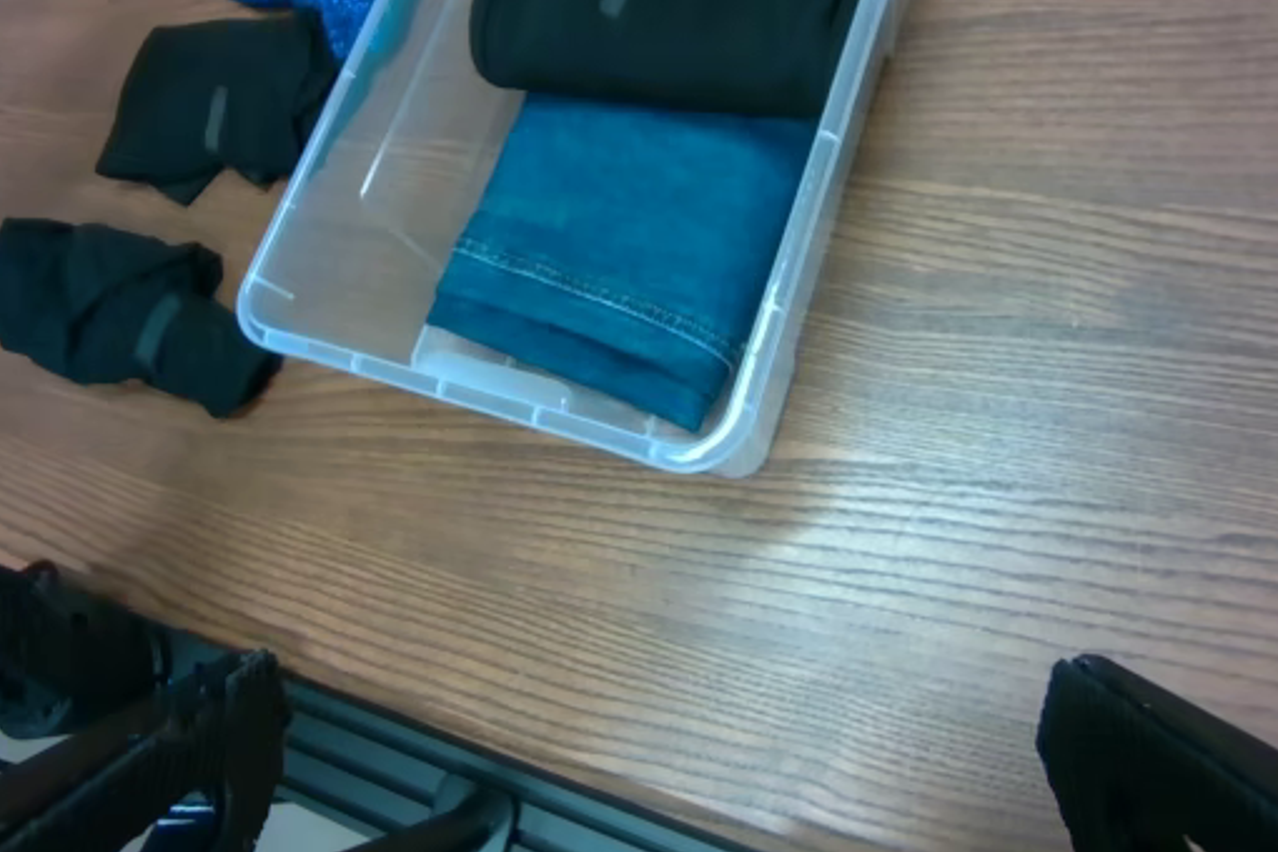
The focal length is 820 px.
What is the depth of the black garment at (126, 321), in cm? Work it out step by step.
Actual size ≈ 10.6 cm
Opposite edges: (111, 383), (147, 239)
Size in the image = √((147 - 111)² + (383 - 239)²) = 148 px
Depth = focal length · actual size / size in the image = 820 · 10.6 / 148 = 58.7 cm
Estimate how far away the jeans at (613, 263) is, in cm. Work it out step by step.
Actual size ≈ 15.8 cm
Opposite edges: (566, 377), (675, 113)
Size in the image = √((675 - 566)² + (377 - 113)²) = 286 px
Depth = focal length · actual size / size in the image = 820 · 15.8 / 286 = 45.3 cm
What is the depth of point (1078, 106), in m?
0.453
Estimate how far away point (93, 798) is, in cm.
6.4
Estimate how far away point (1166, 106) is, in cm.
43.8
